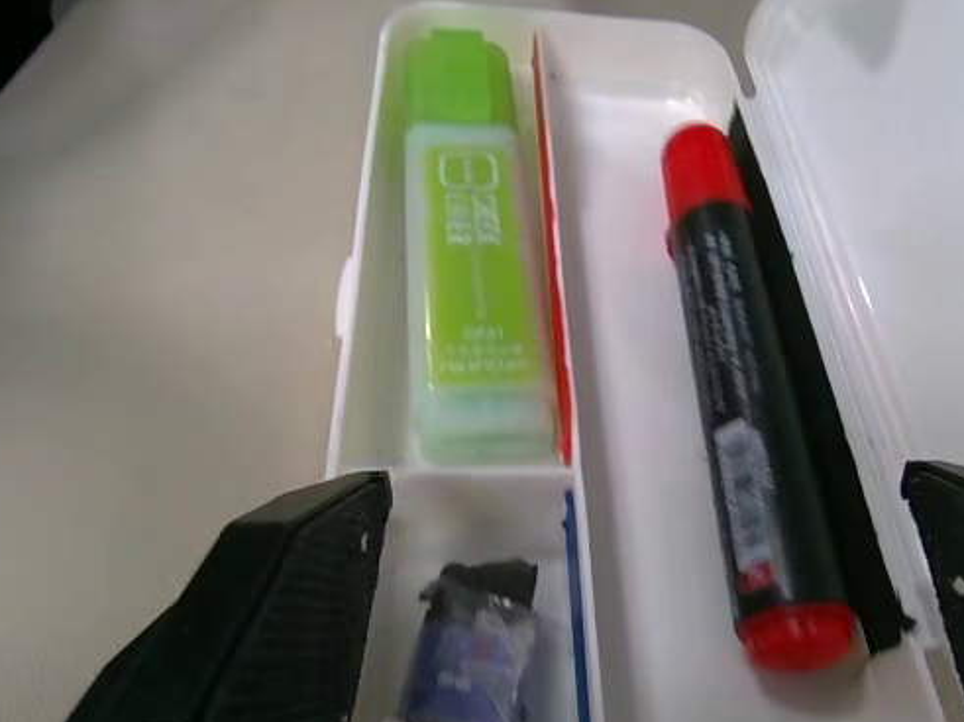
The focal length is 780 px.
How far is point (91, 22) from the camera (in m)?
0.21
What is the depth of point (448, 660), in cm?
11.2
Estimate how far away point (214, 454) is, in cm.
14.4
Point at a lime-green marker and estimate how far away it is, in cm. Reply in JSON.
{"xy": [482, 381], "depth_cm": 13.1}
